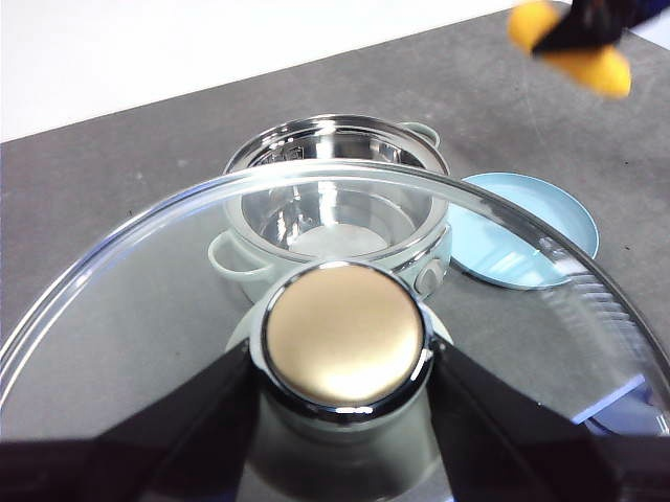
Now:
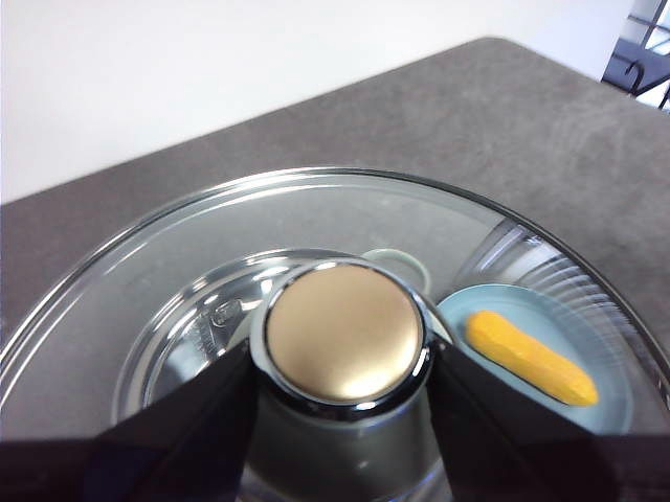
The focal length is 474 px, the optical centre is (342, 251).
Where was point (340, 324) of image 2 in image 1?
moved
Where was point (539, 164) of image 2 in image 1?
[569, 100]
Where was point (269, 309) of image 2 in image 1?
moved
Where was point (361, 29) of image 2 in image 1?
out of view
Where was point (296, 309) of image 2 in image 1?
moved
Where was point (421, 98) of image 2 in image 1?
[473, 47]
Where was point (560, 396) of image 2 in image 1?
hidden
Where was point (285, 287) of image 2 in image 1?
moved
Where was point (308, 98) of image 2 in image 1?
[375, 44]
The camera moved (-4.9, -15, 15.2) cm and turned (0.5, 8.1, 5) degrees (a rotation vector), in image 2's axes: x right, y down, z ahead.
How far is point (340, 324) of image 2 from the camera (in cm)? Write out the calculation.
Same point in image 1: it moved, so can't triangulate
Depth ≈ 10.3 cm
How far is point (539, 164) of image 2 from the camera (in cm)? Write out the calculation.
Same point in image 1: (569, 100)
Lens distortion: small
With the camera's turn undone = (569, 100) rotated by (-0.5, -8.1, -5) degrees = (478, 97)
Disparity in y = 97 − 164 = -67 px
Pixels from centre = 97 − 251 = -154 px
Depth = (focal length × move down − pixels from centre × move ahead) / disparity = (474 × (-15) − (-154) × 15.2) / (-67) = (-7110 − (-2340.8)) / (-67) = -4769.2 / (-67) = 71.2 cm
